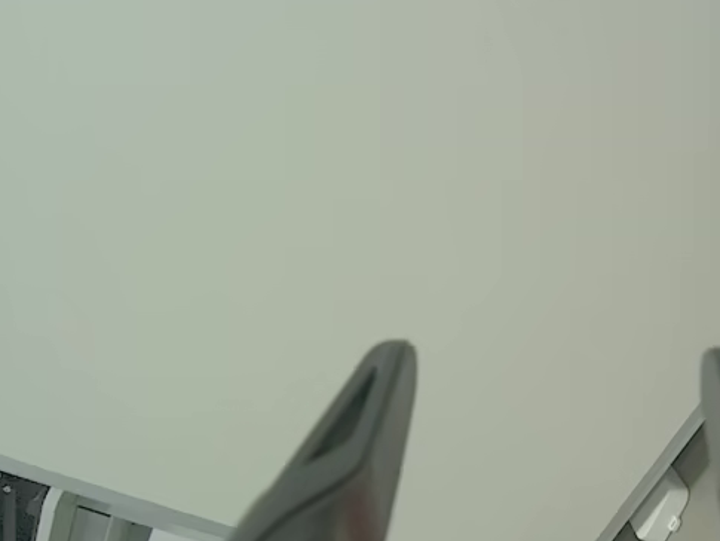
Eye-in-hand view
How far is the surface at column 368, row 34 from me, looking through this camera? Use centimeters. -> That's 67.1 centimeters.
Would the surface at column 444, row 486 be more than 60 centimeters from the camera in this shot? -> yep
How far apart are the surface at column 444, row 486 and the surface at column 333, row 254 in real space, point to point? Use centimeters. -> Somewhere around 33.4 centimeters.
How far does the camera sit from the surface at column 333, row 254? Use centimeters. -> Roughly 77.3 centimeters from the viewpoint.
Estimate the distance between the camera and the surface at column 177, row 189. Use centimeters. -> Close to 77.0 centimeters.
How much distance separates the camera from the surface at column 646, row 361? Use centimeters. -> Close to 77.5 centimeters.
